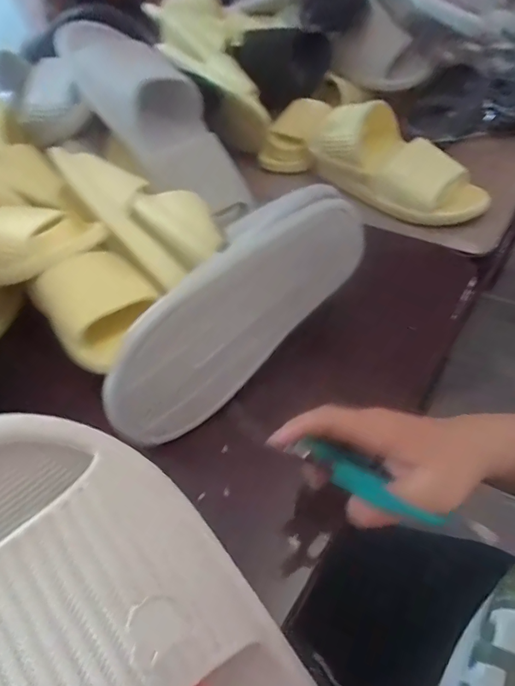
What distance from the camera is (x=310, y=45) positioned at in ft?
2.143

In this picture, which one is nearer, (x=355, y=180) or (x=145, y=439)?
(x=145, y=439)

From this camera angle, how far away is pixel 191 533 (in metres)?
0.192

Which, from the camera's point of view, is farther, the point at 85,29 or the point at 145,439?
the point at 85,29

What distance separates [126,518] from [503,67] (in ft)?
2.607

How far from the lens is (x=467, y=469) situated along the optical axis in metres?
0.264

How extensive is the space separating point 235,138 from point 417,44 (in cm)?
37.1

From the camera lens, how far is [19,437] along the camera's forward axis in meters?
0.188

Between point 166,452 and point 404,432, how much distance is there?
21.0cm

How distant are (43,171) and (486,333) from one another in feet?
4.073

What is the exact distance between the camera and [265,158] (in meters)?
0.665

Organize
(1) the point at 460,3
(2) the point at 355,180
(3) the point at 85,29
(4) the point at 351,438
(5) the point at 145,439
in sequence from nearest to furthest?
1. (4) the point at 351,438
2. (5) the point at 145,439
3. (3) the point at 85,29
4. (2) the point at 355,180
5. (1) the point at 460,3

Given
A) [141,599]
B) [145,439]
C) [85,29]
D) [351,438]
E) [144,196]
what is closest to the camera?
[141,599]

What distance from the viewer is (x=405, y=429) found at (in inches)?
10.39

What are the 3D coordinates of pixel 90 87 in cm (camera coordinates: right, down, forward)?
(-19.7, -30.2, 49.4)

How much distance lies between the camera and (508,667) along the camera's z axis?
0.745 feet

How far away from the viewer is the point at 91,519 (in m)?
0.169

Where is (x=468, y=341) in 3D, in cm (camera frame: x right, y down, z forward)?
(63.6, -0.6, 126.4)

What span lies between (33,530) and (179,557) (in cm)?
5.9

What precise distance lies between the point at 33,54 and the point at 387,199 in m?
0.530

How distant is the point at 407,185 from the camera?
541 mm

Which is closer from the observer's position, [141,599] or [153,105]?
[141,599]

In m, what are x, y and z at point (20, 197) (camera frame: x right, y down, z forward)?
(-0.292, -0.179, 0.515)
